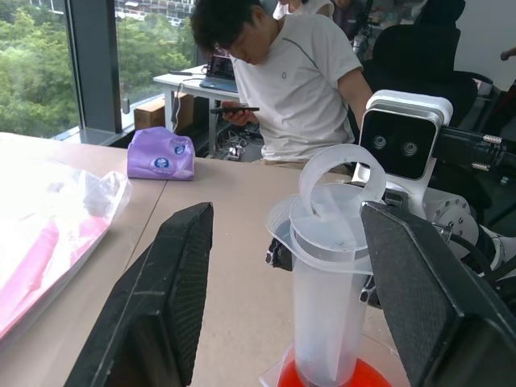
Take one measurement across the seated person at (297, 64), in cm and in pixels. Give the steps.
Actual span ~ 37.1 cm
Opposite edges: (237, 86), (350, 45)
Apparent span = sqrt((350 - 237)**2 + (86 - 45)**2) = 120 px
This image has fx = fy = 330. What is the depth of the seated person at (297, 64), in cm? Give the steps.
Distance from the camera = focal length * actual span / apparent span = 330 * 37.1 / 120 = 102.0 cm
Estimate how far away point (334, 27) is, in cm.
92.0
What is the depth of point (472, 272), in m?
0.065
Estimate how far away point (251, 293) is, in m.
0.396
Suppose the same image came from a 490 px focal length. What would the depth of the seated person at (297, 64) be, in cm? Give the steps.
Distance from the camera = focal length * actual span / apparent span = 490 * 37.1 / 120 = 151.5 cm
